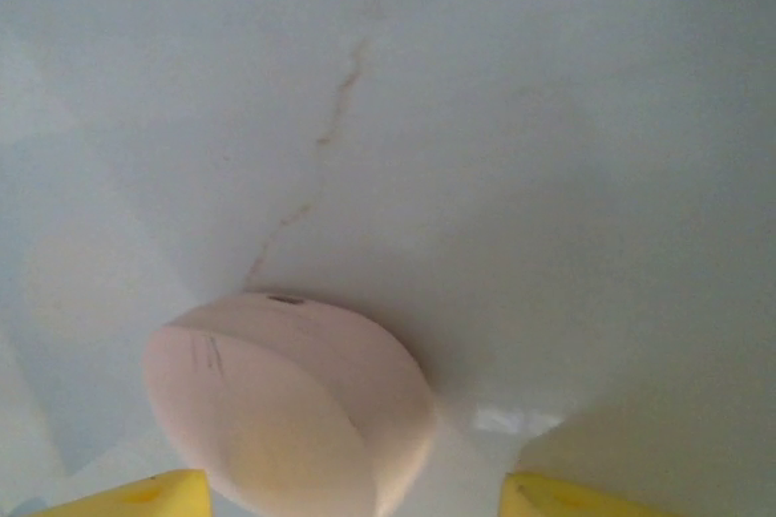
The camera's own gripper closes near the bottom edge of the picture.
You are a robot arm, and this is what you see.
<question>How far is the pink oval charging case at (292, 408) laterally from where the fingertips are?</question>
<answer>Roughly 1.0 centimetres left.</answer>
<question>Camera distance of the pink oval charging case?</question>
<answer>Depth: 7.9 centimetres.</answer>
